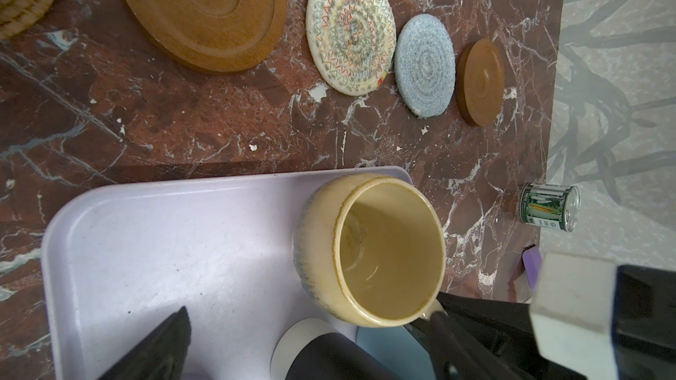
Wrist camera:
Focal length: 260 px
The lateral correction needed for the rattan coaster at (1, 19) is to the left.
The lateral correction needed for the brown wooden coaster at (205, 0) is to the left.
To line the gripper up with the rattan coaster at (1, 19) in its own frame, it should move 15 cm left and 10 cm up.
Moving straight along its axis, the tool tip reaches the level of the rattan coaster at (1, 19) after 9 cm.
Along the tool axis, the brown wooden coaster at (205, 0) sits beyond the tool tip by 14 cm.
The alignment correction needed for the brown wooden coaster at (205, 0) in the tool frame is 7 cm left and 11 cm up.
